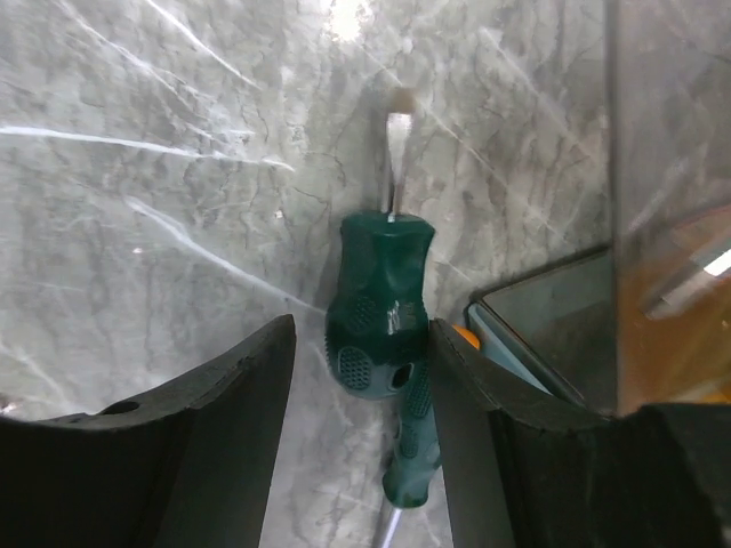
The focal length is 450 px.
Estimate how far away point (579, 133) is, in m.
0.161
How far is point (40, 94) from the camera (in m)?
0.116
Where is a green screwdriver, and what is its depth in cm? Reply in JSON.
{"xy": [377, 322], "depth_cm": 13.9}
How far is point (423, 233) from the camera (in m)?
0.138
